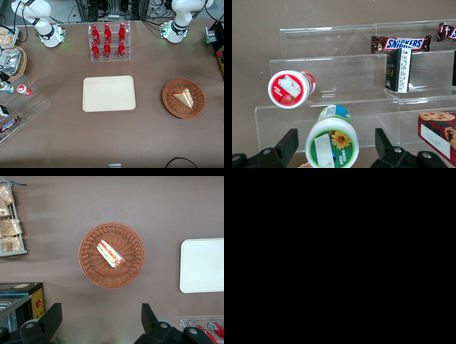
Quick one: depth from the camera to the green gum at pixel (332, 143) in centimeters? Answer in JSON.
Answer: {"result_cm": 13}
